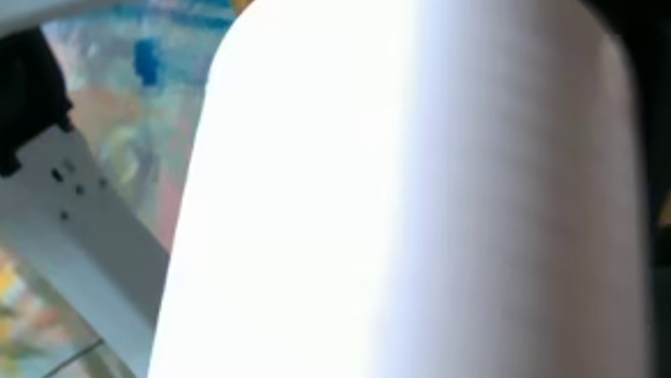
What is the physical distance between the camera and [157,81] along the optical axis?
1.010 meters

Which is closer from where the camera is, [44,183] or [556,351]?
[556,351]

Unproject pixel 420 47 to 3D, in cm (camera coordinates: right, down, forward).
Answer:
(1.1, -1.8, 9.7)

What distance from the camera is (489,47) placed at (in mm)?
98

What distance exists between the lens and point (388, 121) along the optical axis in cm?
8.9

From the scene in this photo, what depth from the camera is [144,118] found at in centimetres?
103.6

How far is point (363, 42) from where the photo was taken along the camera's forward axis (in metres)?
0.099

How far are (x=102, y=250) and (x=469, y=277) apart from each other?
377mm

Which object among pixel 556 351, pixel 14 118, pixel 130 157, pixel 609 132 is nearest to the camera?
pixel 556 351

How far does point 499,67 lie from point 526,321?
0.036 metres

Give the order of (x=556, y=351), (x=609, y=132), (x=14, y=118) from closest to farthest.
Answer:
(x=556, y=351), (x=609, y=132), (x=14, y=118)

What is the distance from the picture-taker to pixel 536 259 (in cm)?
8.0

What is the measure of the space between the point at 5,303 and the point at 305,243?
1.272 m

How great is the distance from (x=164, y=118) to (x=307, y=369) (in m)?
0.996

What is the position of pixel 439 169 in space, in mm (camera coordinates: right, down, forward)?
(12, -2, 84)

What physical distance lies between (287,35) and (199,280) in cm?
3.7

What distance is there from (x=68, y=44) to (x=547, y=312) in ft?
3.293

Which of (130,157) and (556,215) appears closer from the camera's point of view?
(556,215)

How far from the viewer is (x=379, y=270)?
0.248ft

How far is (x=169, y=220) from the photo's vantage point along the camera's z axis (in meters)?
1.113

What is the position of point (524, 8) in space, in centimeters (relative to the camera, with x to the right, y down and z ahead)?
(2.6, -2.5, 10.4)

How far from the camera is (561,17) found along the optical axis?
107mm
